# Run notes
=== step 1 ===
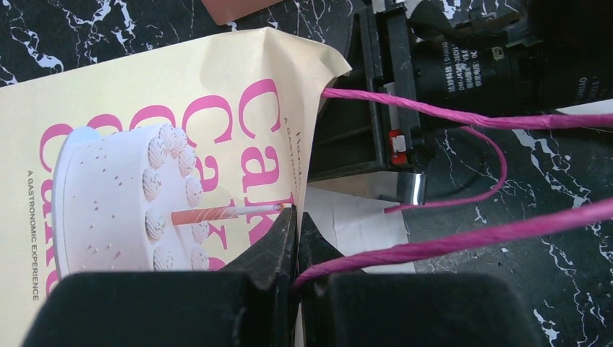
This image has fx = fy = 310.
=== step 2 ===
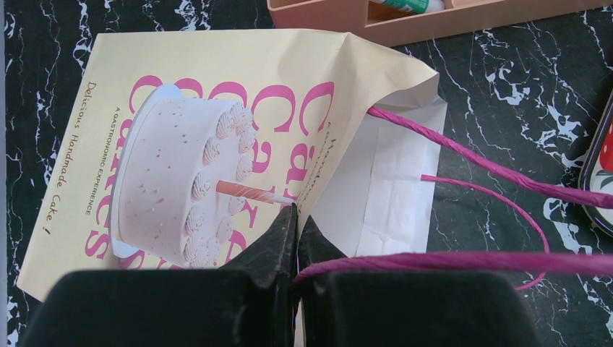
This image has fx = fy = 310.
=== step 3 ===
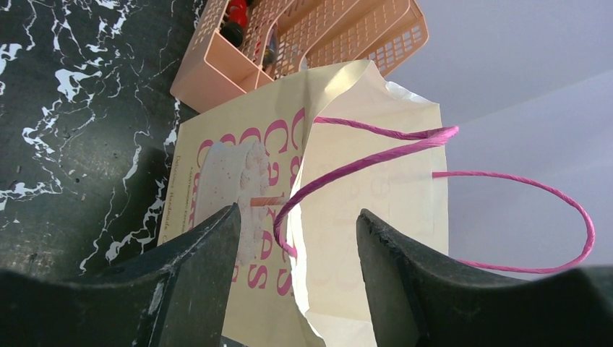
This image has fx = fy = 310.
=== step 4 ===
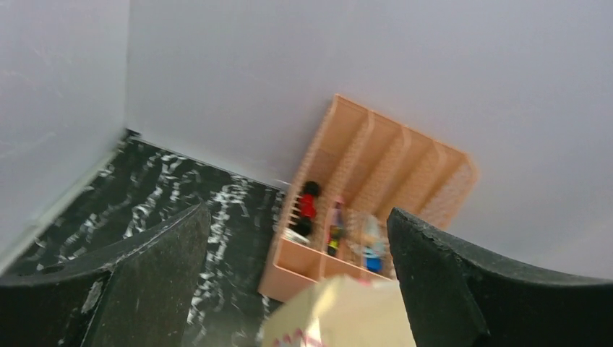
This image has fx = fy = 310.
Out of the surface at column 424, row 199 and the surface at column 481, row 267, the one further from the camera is the surface at column 424, row 199.
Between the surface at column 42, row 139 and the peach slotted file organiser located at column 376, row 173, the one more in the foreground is the surface at column 42, row 139.
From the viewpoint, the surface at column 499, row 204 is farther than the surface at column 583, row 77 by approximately 0.193 m.
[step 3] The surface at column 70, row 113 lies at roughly 0.333 m from the camera.
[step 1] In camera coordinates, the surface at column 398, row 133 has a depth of 0.173 m.
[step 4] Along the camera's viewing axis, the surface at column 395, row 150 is 0.666 m out.
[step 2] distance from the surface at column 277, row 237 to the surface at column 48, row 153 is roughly 0.398 m
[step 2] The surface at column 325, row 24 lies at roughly 0.279 m from the camera.
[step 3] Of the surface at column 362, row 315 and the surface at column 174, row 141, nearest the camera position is the surface at column 362, row 315.
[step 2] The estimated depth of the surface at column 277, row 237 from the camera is 0.105 m.
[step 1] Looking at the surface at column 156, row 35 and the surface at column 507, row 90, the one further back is the surface at column 156, row 35.
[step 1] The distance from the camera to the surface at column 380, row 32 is 0.180 m.
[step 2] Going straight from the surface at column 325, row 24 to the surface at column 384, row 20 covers 0.067 m.
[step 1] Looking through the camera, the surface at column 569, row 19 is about 0.126 m away.
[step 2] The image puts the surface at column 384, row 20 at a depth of 0.304 m.
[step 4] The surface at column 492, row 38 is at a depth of 0.560 m.
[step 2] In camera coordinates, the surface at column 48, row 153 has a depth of 0.369 m.
